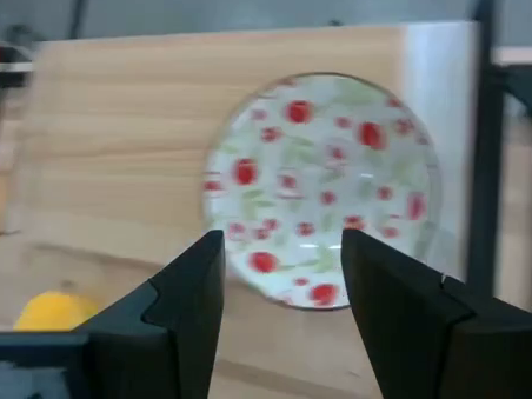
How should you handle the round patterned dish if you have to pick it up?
Grip the rim gently, keep it level

Determine if the red-flowered bowl at (320,190) is positioned left of the end effector.
no

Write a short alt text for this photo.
A white dish with a red and green pattern sits on a light wooden surface below a black two-fingered gripper.

How far ahead along the tool axis is the red-flowered bowl at (320,190) from the TCP?
approx. 11.5 cm

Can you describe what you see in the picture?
Two black gripper fingers point toward a round white dish with red and green decorations on a pale wooden surface, with a yellow object at the lower left.

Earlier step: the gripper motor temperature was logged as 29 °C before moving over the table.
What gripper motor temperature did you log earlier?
29 °C

